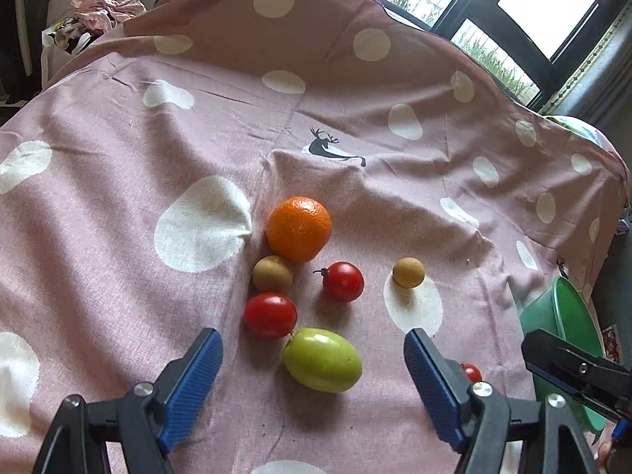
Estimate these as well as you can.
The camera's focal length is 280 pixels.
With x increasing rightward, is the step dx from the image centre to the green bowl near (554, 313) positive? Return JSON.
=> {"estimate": "yes"}
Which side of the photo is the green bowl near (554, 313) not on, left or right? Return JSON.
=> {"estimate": "left"}
